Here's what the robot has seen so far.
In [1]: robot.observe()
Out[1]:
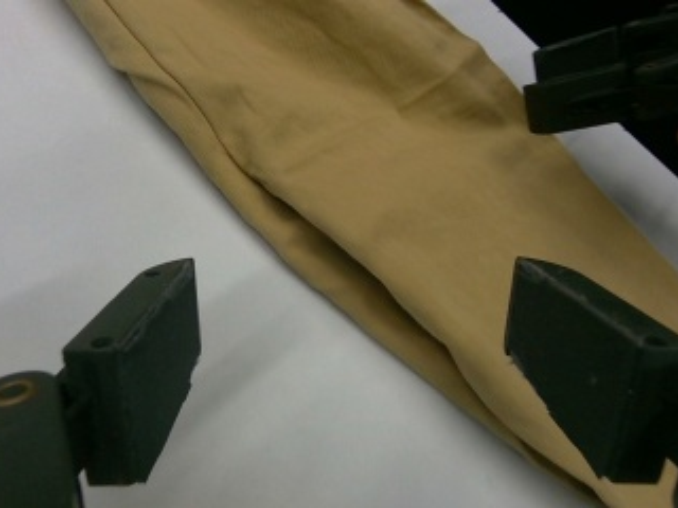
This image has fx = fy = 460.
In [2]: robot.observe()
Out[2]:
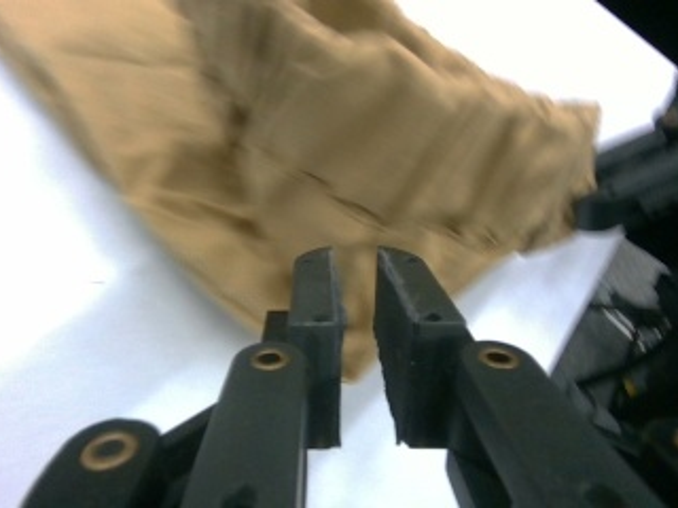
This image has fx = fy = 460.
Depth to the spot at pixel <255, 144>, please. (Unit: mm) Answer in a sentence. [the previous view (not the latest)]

From the lens, the spot at pixel <255, 144> is about 170 millimeters away.

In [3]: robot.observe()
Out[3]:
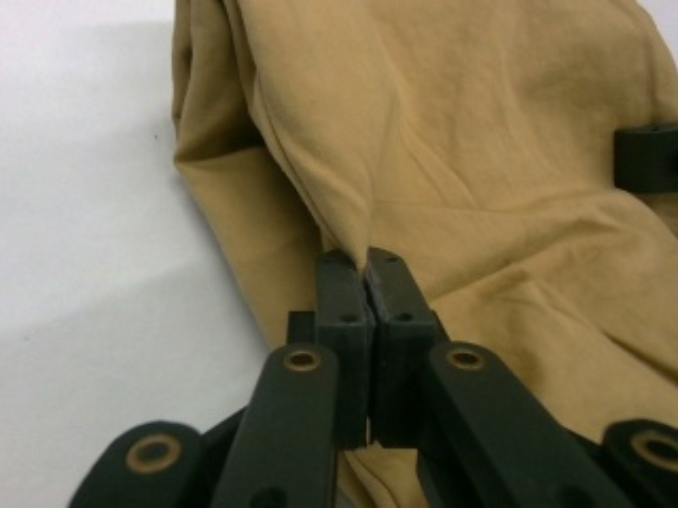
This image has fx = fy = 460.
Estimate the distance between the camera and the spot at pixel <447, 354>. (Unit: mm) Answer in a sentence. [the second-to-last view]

The camera's distance to the spot at pixel <447, 354> comes out to 72 millimeters.

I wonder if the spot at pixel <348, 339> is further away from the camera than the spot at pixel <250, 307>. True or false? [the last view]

false

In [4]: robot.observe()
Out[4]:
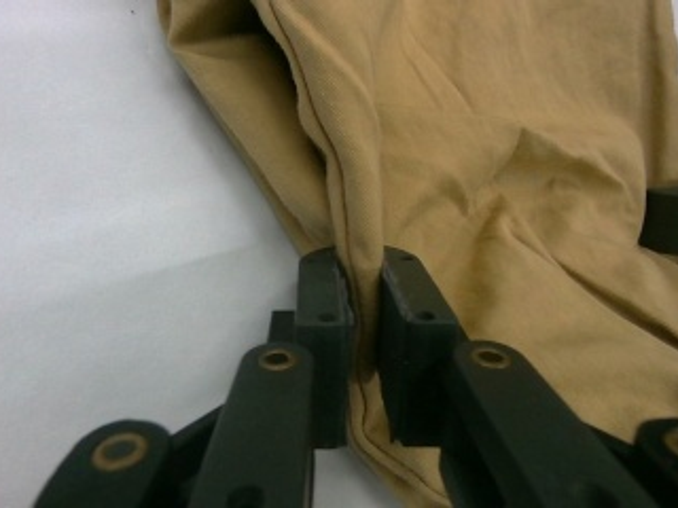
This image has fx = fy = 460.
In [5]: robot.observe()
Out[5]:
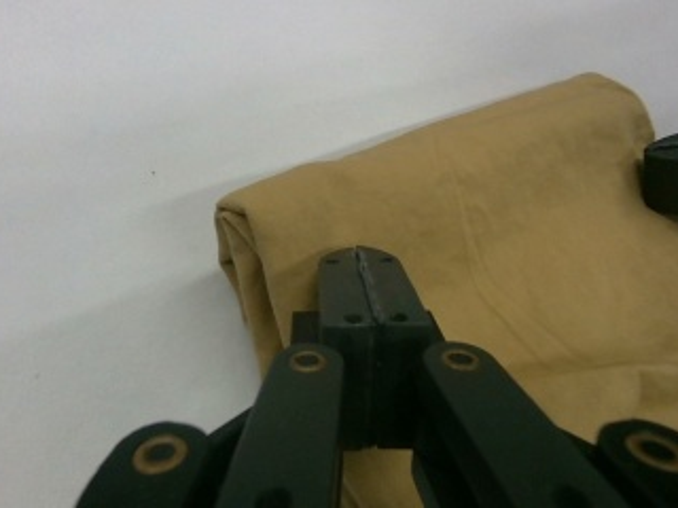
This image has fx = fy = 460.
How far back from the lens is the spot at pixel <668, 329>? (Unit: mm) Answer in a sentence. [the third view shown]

Relative to the camera, the spot at pixel <668, 329> sits at a depth of 137 millimeters.

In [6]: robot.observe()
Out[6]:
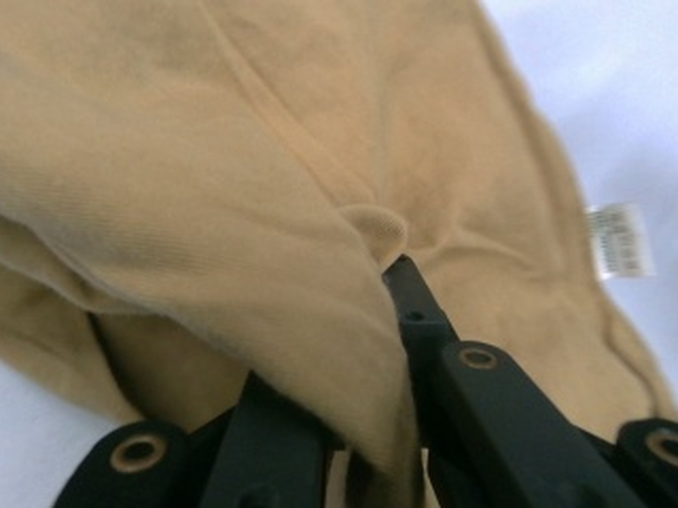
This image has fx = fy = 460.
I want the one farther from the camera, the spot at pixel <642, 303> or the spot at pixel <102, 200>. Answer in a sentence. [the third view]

From the camera's viewpoint, the farther of the spot at pixel <642, 303> and the spot at pixel <102, 200> is the spot at pixel <642, 303>.

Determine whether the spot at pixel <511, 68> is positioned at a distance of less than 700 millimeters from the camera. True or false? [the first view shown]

true

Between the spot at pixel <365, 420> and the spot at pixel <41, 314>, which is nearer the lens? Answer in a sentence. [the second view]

The nearer to the camera, of the spot at pixel <41, 314> and the spot at pixel <365, 420>, is the spot at pixel <41, 314>.

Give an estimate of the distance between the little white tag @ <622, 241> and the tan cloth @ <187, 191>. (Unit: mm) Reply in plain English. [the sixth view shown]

Straight-line distance, the little white tag @ <622, 241> to the tan cloth @ <187, 191>: 137 millimeters.

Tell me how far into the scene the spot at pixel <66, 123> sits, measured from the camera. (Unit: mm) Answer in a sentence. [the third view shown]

The camera is separated from the spot at pixel <66, 123> by 120 millimeters.

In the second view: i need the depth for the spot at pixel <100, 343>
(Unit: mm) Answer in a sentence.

The spot at pixel <100, 343> appears at a camera distance of 146 millimeters.

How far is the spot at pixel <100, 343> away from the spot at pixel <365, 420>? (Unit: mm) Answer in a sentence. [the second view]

The distance from the spot at pixel <100, 343> to the spot at pixel <365, 420> is 96 millimeters.

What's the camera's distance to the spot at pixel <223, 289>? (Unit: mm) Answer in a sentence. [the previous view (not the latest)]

The spot at pixel <223, 289> sits 128 millimeters from the camera.

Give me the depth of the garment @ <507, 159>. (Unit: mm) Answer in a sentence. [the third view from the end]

The garment @ <507, 159> sits 147 millimeters from the camera.

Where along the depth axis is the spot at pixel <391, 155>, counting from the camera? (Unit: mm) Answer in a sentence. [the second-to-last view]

The spot at pixel <391, 155> sits 116 millimeters from the camera.

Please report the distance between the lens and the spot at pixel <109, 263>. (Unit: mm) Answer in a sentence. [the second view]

The distance from the camera to the spot at pixel <109, 263> is 158 millimeters.

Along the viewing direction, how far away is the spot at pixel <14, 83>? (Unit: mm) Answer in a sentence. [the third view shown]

The distance between the lens and the spot at pixel <14, 83> is 119 millimeters.

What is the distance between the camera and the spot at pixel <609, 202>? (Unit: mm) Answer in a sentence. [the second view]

In camera coordinates, the spot at pixel <609, 202> has a depth of 174 millimeters.

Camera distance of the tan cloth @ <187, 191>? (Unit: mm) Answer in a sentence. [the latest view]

The estimated depth of the tan cloth @ <187, 191> from the camera is 72 millimeters.

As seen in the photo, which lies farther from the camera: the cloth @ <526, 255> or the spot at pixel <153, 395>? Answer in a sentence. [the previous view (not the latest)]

Between the cloth @ <526, 255> and the spot at pixel <153, 395>, the one lying at greater depth is the cloth @ <526, 255>.

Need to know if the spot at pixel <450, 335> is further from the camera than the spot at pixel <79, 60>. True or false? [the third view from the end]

false

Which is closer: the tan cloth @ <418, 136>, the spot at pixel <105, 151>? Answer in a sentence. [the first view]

Checking the tan cloth @ <418, 136> against the spot at pixel <105, 151>, the one with less depth is the spot at pixel <105, 151>.

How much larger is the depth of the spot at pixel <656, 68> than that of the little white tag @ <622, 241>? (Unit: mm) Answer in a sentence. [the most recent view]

The spot at pixel <656, 68> is farther from the camera than the little white tag @ <622, 241> by 114 millimeters.

